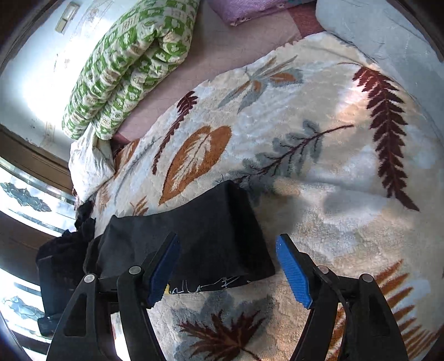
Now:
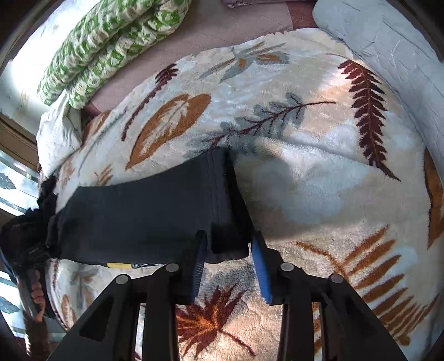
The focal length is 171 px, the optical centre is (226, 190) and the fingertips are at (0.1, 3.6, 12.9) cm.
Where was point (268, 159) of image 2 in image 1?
[287, 200]
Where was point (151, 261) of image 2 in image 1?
[185, 288]
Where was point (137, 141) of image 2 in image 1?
[167, 175]
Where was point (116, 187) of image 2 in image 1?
[149, 216]
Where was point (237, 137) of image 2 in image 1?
[258, 178]
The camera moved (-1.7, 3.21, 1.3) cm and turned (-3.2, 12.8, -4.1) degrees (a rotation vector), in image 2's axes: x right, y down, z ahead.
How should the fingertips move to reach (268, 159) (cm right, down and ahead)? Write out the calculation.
Same point in image 1: (287, 200)
Lens distortion: small
Without the rotation = (287, 200) rotated by (3.2, -12.8, 4.1) degrees = (246, 193)
Disparity in y = 193 − 159 = 34 px
Pixels from centre = 193 − 190 = 3 px
Depth = (focal length × move down − pixels from centre × move ahead) ÷ disparity = (171 × 3.21 − 3 × 1.3) ÷ 34 = (548.91 − 3.9) ÷ 34 = 545.01 ÷ 34 = 16.0 cm
Right of the camera ≈ 4.1 cm
Down from the camera ≈ -3.0 cm
Offset = (right, down, depth) − fingertips = (4.1, -3.0, 16.0) − (0.1, 3.6, 12.9) = (4.0, -6.6, 3.1) cm
Between the fingers? no
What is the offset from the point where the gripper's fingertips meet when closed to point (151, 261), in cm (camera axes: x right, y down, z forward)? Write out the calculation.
Same point in image 1: (185, 288)
Lens distortion: too large to triangulate
Depth ≈ 15.2 cm
Right of the camera ≈ -7.7 cm
Down from the camera ≈ 7.3 cm
Offset = (right, down, depth) − fingertips = (-7.7, 7.3, 15.2) − (0.1, 3.6, 12.9) = (-7.8, 3.7, 2.3) cm
Between the fingers? no
